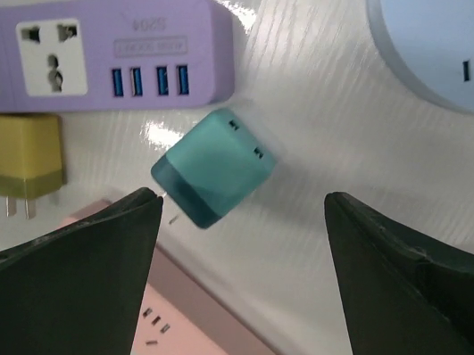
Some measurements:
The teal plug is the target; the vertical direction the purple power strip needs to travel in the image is down.
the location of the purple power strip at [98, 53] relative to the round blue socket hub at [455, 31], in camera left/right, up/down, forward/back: 14.2 cm to the left, 0.0 cm down and 2.8 cm forward
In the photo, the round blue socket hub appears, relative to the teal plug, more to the right.
